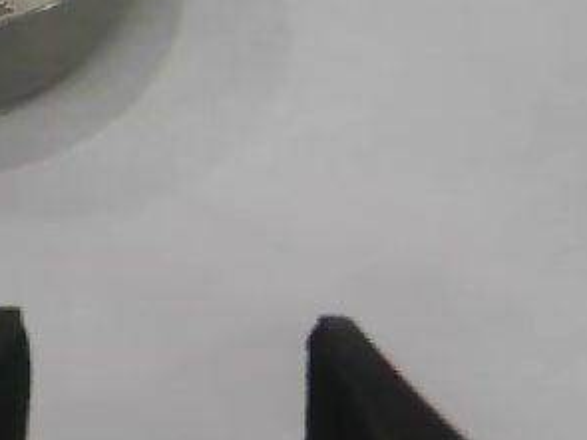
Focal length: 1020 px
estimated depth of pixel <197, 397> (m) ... 0.278
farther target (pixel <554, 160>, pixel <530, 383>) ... pixel <554, 160>
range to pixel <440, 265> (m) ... 0.310
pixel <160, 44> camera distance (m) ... 0.350
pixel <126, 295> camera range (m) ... 0.293
